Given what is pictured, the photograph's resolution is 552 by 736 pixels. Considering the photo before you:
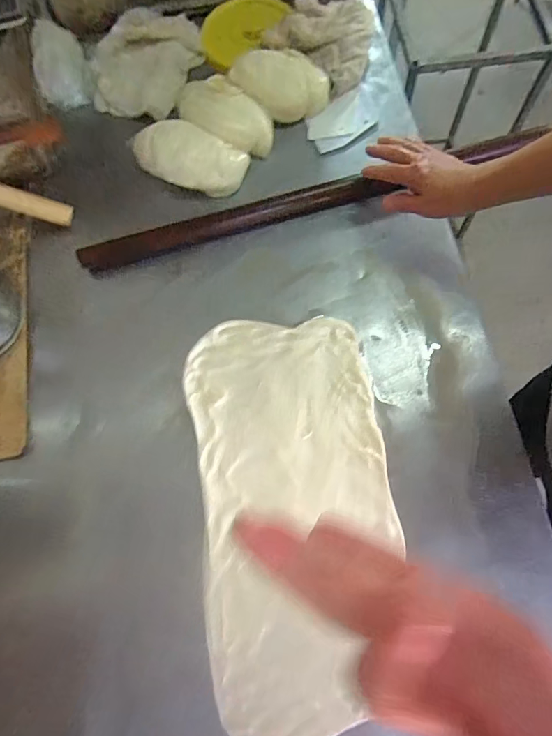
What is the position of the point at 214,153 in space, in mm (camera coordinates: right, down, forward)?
(-97, -348, 707)

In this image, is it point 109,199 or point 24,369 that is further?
point 109,199

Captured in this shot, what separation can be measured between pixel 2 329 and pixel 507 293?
5.990ft

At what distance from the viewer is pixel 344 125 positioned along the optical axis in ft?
2.48

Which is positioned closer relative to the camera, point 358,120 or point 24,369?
point 24,369

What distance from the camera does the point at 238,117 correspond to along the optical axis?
73.5 cm

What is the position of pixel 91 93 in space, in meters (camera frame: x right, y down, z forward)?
(-0.327, -0.489, 0.794)

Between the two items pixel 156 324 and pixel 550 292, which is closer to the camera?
pixel 156 324

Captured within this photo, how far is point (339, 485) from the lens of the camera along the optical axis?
0.56 meters

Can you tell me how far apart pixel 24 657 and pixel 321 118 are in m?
1.04

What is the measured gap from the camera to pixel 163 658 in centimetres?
75.7

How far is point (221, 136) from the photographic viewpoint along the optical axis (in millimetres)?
722

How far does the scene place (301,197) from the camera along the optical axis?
693mm

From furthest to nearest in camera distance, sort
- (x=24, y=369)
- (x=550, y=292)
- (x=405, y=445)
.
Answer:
(x=550, y=292) → (x=24, y=369) → (x=405, y=445)

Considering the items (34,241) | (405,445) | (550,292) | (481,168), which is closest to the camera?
(481,168)

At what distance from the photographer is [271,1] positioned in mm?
864

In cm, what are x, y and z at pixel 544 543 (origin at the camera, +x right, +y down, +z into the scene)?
(35.4, 23.2, 51.9)

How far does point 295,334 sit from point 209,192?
0.30 metres

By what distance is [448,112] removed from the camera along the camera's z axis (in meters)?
1.61

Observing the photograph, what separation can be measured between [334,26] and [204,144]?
35.4 cm

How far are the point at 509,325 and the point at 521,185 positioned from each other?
1333 mm

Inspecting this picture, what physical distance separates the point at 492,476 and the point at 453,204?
37.2 centimetres

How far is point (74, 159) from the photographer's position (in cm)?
74.1
